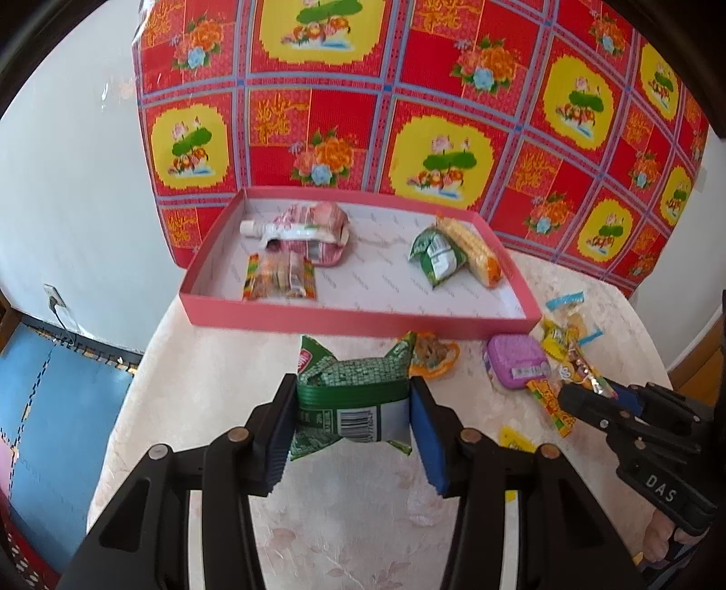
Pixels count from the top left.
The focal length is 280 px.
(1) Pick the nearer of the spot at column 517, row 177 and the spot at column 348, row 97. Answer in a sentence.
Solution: I'd say the spot at column 348, row 97.
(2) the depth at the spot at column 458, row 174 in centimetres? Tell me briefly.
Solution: 27 cm or so.
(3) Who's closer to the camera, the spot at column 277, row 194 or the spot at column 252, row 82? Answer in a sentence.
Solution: The spot at column 252, row 82 is nearer.
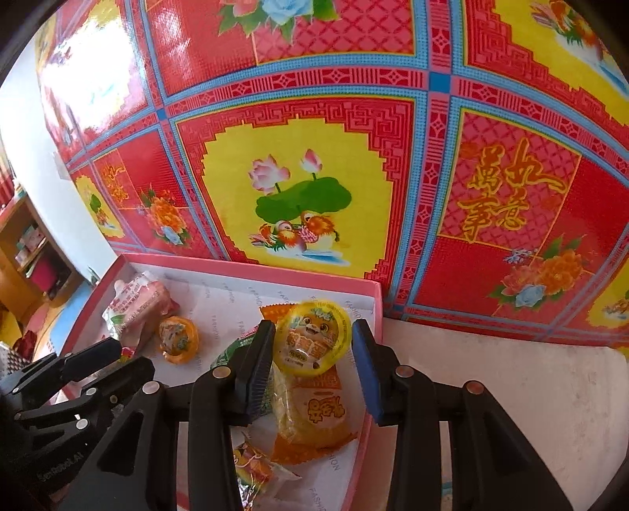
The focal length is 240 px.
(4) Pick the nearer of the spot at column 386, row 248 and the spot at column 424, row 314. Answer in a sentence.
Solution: I'd say the spot at column 386, row 248.
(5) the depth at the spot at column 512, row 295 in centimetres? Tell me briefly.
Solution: 12 cm or so.
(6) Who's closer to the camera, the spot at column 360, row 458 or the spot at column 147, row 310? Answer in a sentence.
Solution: The spot at column 360, row 458 is nearer.
